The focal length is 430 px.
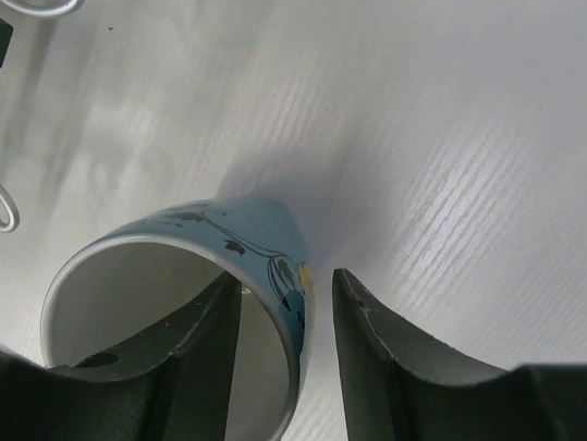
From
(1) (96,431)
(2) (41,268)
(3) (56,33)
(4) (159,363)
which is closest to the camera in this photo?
(1) (96,431)

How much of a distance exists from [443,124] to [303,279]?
0.100m

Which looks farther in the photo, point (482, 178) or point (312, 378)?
point (312, 378)

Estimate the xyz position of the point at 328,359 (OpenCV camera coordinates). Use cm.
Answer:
(1.9, 7.6, 23.2)

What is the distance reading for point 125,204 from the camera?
0.229 m

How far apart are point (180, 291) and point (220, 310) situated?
0.086 m

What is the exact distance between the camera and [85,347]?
5.57 inches

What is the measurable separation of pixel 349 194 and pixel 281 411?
0.362 ft

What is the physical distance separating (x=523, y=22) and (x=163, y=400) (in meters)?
0.191

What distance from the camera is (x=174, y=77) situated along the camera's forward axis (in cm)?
20.6

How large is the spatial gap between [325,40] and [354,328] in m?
0.138

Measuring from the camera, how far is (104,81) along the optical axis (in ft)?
0.697

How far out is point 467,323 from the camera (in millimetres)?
212

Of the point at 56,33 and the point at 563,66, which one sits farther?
the point at 56,33

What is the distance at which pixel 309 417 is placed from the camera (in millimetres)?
245

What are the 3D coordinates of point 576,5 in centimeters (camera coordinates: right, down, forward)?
(11.3, -8.6, 16.8)

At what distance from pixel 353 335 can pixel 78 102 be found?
0.192 meters

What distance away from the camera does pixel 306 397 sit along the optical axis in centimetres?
24.2

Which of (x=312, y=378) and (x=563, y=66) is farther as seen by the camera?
(x=312, y=378)

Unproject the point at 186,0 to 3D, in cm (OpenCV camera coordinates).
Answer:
(-4.9, -10.1, 19.5)

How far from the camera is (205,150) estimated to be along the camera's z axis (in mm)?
213

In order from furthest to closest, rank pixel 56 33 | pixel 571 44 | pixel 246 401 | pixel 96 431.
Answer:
pixel 56 33 > pixel 571 44 > pixel 246 401 > pixel 96 431

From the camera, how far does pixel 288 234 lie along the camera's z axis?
164 mm
